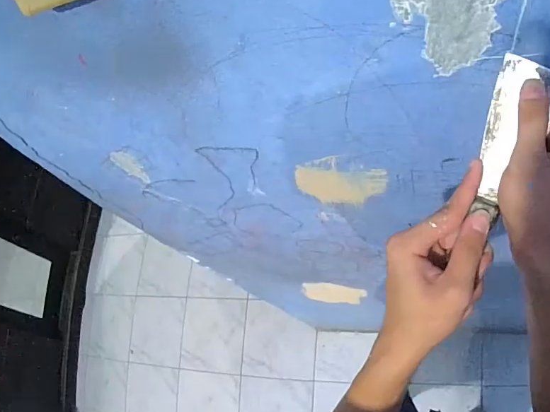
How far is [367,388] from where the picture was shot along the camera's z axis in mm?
325

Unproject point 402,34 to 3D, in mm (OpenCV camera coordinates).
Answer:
(77, -118, 271)

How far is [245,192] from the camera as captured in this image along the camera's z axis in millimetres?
544

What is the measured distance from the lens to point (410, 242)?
0.293m

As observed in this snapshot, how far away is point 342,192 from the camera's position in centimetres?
50.5

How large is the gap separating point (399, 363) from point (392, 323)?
0.110 ft

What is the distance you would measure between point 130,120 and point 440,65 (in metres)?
0.295

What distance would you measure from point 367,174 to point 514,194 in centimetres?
21.4

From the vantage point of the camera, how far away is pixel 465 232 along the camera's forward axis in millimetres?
287

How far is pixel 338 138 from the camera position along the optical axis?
0.406m

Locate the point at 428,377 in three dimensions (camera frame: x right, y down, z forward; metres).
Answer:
(0.519, 0.599, 1.365)

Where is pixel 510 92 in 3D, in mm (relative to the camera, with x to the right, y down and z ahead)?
(156, -85, 264)

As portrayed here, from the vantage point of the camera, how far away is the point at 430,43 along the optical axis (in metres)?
0.272

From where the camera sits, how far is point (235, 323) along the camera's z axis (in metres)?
1.796

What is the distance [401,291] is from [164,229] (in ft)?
1.641

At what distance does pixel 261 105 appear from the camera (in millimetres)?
372
